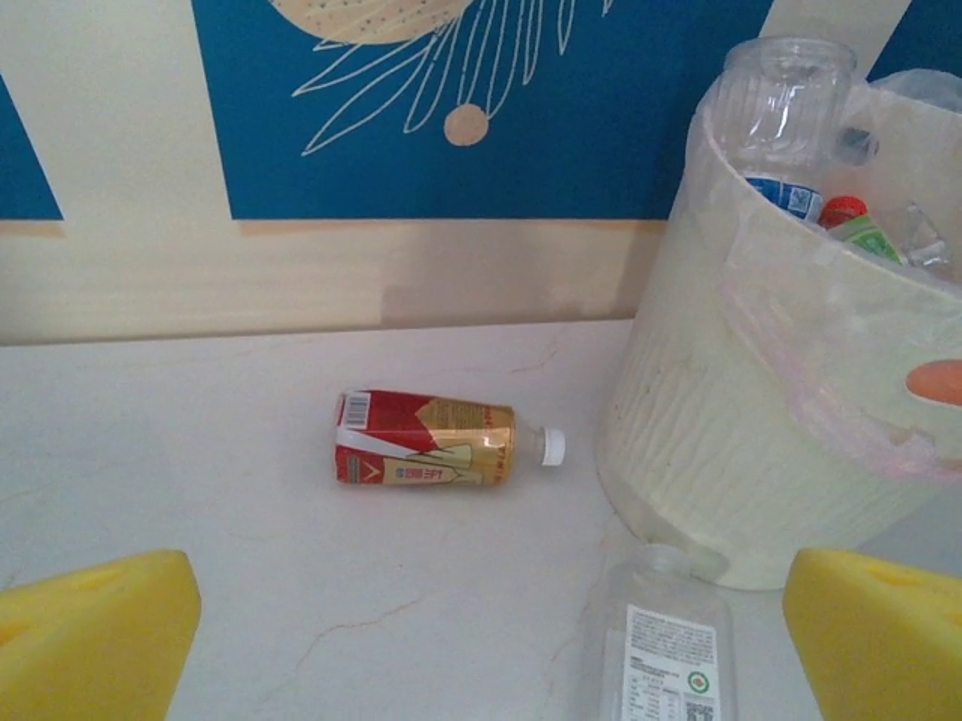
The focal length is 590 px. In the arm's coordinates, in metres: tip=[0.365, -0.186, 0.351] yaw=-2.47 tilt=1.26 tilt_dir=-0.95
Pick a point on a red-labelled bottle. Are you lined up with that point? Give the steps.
Red-labelled bottle: pixel (436, 443)
Spot straight below the gripper: below the image
Gap right in the image ≈ 0.002 m
Gap up in the image ≈ 0.234 m
Image right, in the arm's axes = (cos(yaw), sin(yaw)) = (cos(-2.47), sin(-2.47)) = (-0.783, -0.622)
Image up, in the arm's axes = (-sin(yaw), cos(yaw)) = (0.622, -0.783)
Move = gap right * image right + gap up * image up = 0.002 * (-0.783, -0.622) + 0.234 * (0.622, -0.783) = (0.144, -0.184) m
New position = tip + move = (0.365, -0.186) + (0.144, -0.184) = (0.509, -0.370) m
Distance to move = sqrt(0.144^2 + (-0.184)^2) = 0.234 m
Lined up (within 0.02 m)? 0.234 >= 0.02, so no
